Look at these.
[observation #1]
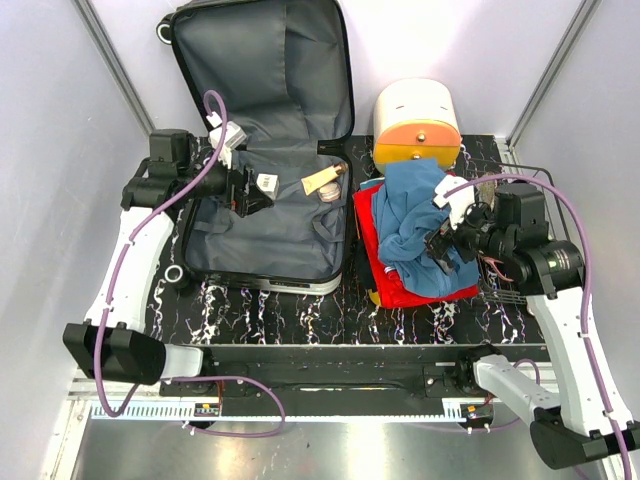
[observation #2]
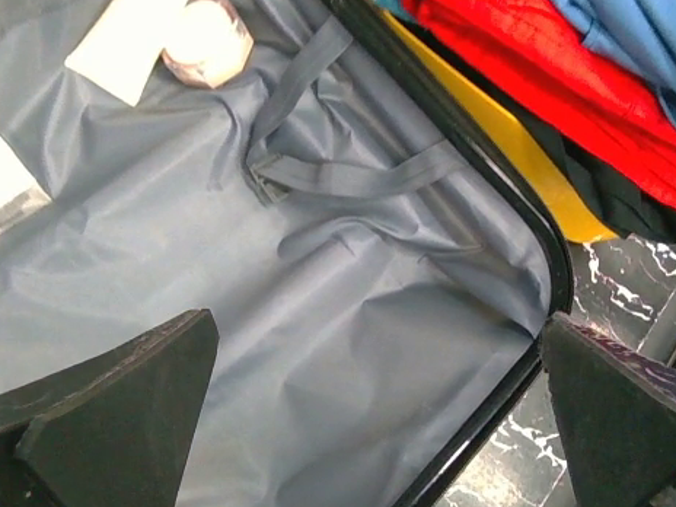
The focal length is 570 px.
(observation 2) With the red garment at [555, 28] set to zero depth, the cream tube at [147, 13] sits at 8.7 cm.
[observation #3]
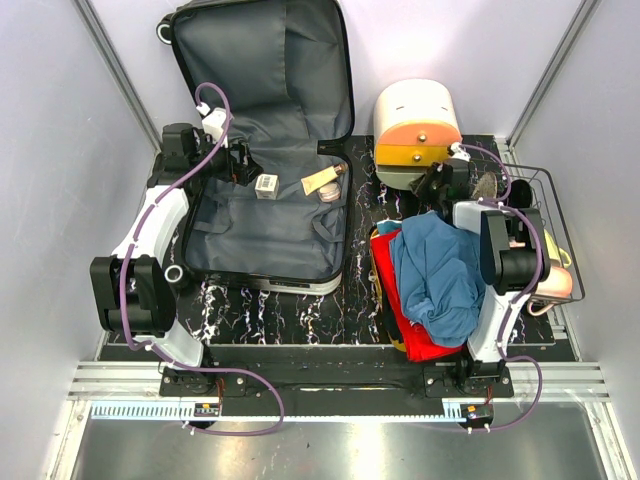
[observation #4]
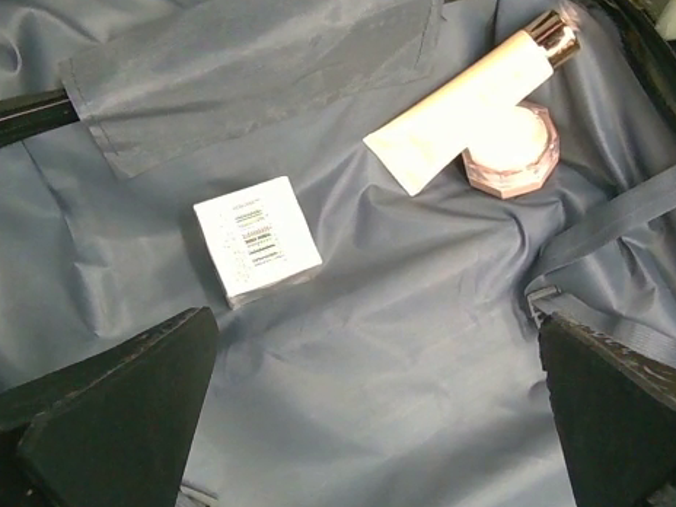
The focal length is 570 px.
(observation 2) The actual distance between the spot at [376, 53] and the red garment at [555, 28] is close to 11.5 cm.
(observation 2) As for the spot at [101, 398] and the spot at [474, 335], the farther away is the spot at [474, 335].
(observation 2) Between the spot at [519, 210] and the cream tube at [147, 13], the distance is 29.4 cm.
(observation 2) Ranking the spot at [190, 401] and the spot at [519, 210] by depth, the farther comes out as the spot at [519, 210].
